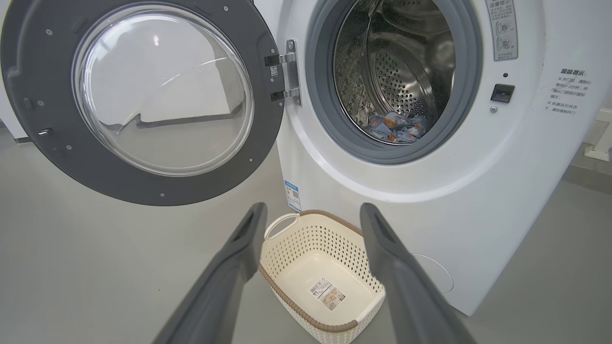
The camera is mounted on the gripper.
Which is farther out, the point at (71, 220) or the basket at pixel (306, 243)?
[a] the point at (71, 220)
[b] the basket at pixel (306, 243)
a
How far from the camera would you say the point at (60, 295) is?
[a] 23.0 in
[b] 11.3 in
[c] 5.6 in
a
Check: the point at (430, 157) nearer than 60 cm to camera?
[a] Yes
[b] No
a
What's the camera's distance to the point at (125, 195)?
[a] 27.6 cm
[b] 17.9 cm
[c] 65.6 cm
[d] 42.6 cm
d
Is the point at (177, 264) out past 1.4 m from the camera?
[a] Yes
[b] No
b
